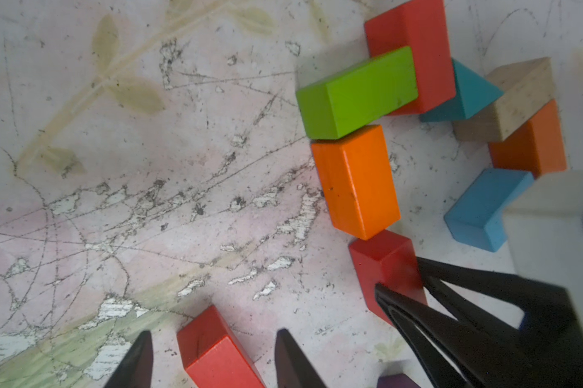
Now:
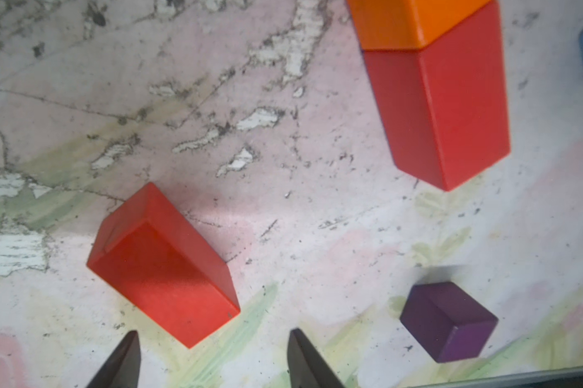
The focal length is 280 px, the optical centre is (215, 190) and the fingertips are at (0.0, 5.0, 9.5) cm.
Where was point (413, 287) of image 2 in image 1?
[379, 379]
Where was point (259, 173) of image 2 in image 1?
[279, 297]
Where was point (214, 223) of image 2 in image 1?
[248, 333]
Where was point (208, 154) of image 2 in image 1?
[249, 285]
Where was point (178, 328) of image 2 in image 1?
out of view
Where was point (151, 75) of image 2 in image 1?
[223, 240]
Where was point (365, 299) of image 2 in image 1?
out of view
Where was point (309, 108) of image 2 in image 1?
[308, 257]
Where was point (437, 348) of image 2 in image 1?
out of view
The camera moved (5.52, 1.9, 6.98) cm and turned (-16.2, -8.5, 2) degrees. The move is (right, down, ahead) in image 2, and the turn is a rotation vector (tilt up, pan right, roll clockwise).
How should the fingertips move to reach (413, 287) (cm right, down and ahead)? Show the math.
In image 1: (379, 379)
Lens distortion: small
Without the rotation = (379, 379) rotated by (16.2, 8.5, -2) degrees = (417, 286)
Shift in x = 417 - 413 = 4 px, too small to triangulate
Depth by eye: about 17.6 cm
Right of the camera: about 12.5 cm
Down from the camera: about 5.7 cm
Offset = (right, down, depth) - fingertips = (12.5, 5.7, 17.6) - (0.0, 5.0, 9.5) = (12.5, 0.7, 8.1) cm
Between the fingers? no
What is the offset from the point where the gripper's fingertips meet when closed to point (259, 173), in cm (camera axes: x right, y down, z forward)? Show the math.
In image 1: (279, 297)
Lens distortion: small
Without the rotation = (279, 297) rotated by (16.2, 8.5, -2) degrees = (321, 213)
Shift in x = 321 - 259 = 62 px
Pixels from centre = 321 - 215 = 106 px
Depth = (focal length * move right - pixels from centre * move ahead) / shift = (280 * 5.52 - 106 * 6.98) / 62 = (1545.6 - 739.88) / 62 = 805.72 / 62 = 13.0 cm
Right of the camera = (x - centre x) * depth / focal length = (259 - 215) * 13.0 / 280 = 2.0 cm
Down from the camera = (y - centre y) * depth / focal length = (173 - 190) * 13.0 / 280 = -0.8 cm
Offset = (right, down, depth) - fingertips = (2.0, -0.8, 13.0) - (0.0, 5.0, 9.5) = (2.0, -5.8, 3.5) cm
Between the fingers? no
